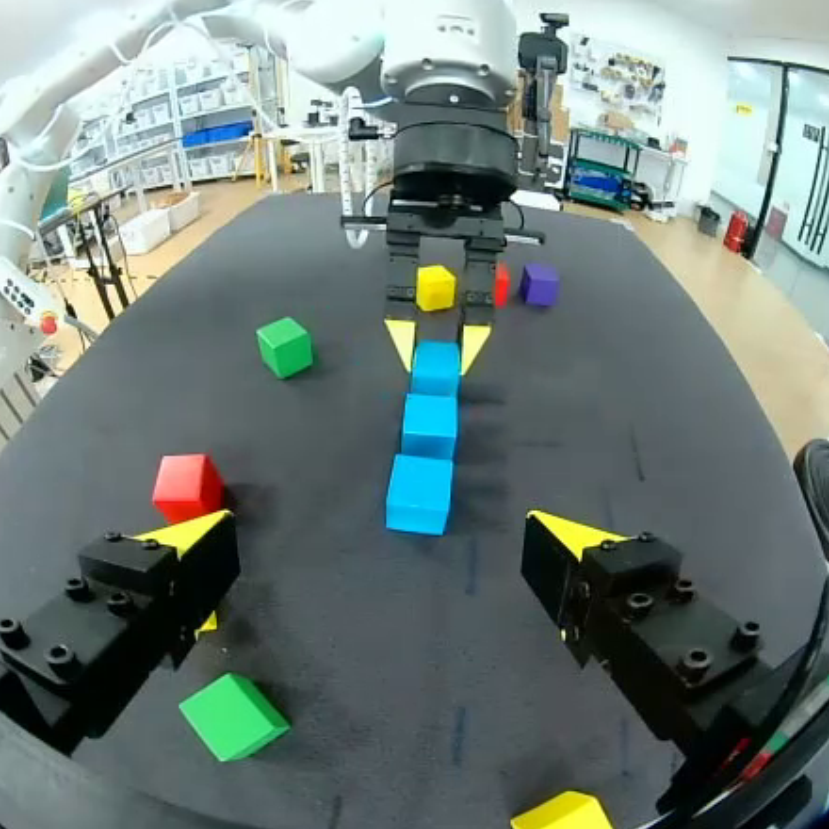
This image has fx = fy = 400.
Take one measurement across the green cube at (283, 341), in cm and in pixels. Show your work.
Real span: about 4.3 cm
Edge pixels: (273, 322), (299, 372)
Span in pixels = sqrt((299 - 273)^2 + (372 - 322)^2) = 56 px
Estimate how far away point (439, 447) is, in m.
0.220
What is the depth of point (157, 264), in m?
2.333
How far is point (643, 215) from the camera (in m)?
3.307
